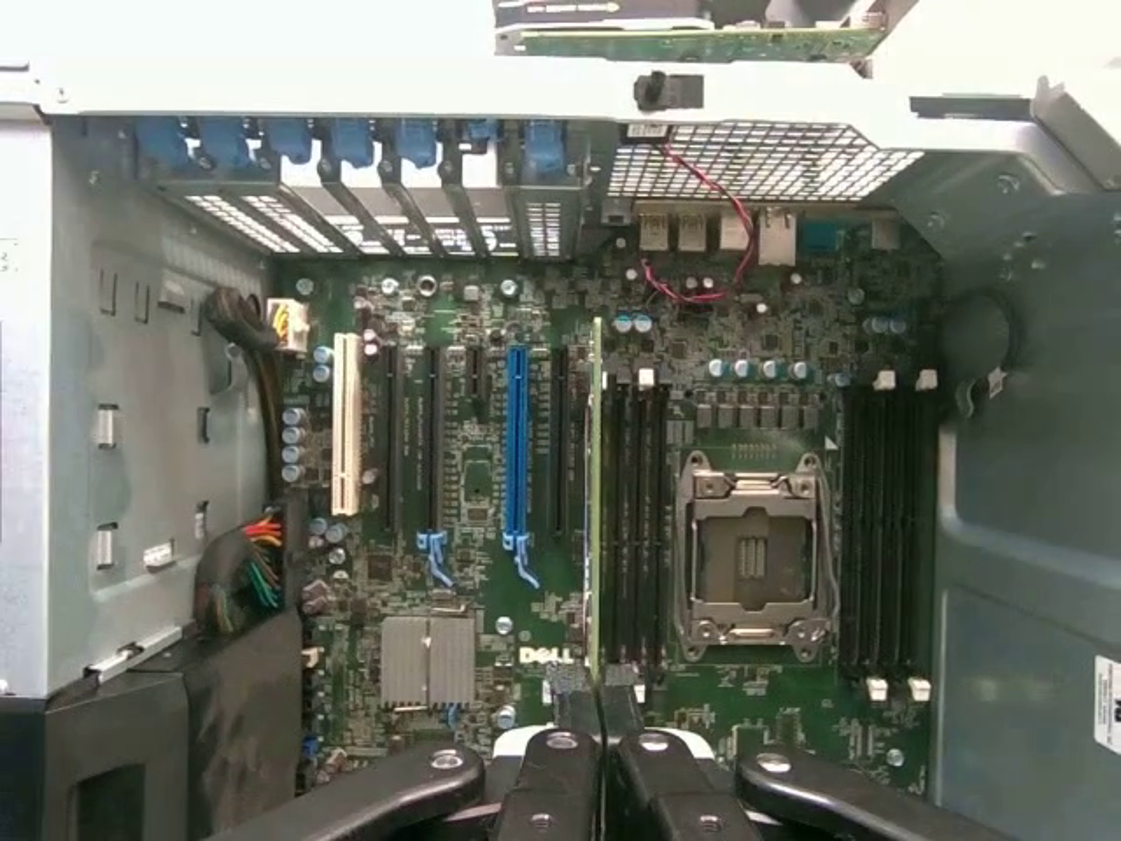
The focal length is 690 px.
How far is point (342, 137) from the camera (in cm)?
21.6
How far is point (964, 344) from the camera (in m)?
0.32
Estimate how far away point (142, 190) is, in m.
0.23
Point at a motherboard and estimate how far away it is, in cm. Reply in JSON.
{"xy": [500, 416], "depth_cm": 33.8}
